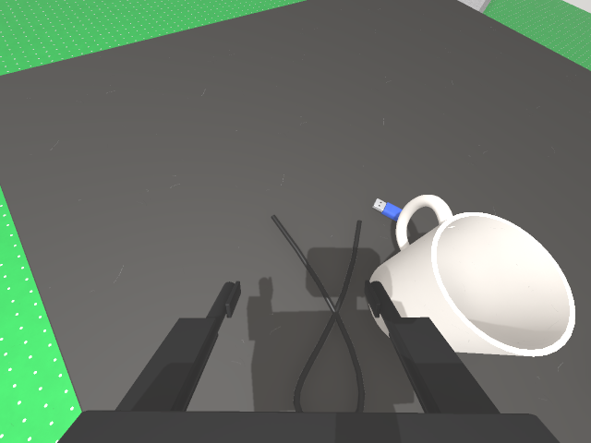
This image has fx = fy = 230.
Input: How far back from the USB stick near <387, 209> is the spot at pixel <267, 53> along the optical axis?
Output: 13.4cm
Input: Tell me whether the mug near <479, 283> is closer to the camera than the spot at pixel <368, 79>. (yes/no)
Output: yes
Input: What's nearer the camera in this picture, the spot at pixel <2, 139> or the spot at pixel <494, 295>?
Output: the spot at pixel <494, 295>
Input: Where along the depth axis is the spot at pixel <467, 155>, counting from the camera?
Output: 33.5cm
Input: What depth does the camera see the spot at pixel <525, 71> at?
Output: 46.1cm
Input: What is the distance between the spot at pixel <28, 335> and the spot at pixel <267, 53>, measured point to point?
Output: 109.0cm
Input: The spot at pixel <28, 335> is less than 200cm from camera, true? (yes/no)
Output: yes
